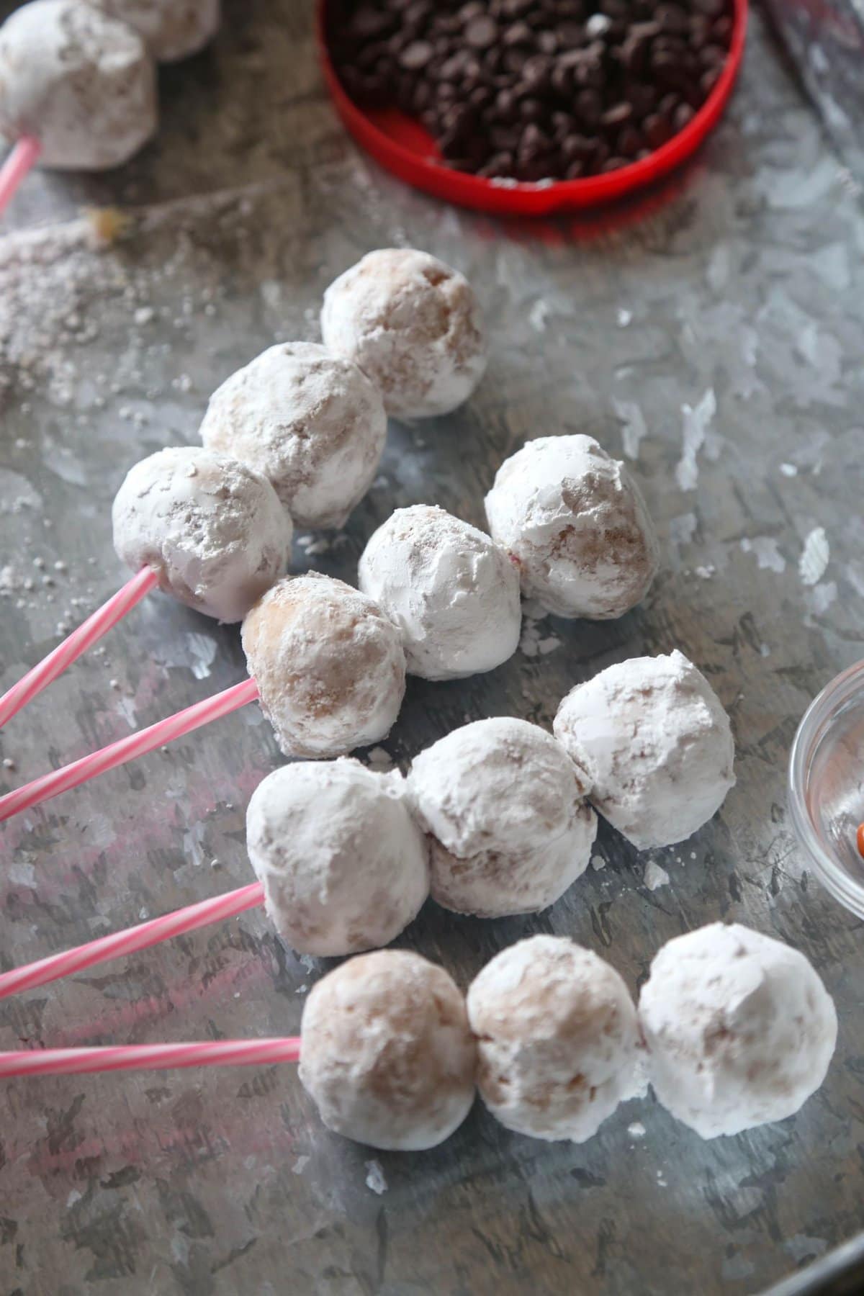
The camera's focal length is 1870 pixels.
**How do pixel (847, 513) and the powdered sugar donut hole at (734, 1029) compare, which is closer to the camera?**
the powdered sugar donut hole at (734, 1029)

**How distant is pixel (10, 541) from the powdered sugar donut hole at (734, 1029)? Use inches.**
6.3 inches

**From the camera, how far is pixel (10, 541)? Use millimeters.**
342 millimeters

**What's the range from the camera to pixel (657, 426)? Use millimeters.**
355 millimeters

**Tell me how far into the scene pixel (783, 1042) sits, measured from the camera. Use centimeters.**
27.0 centimeters

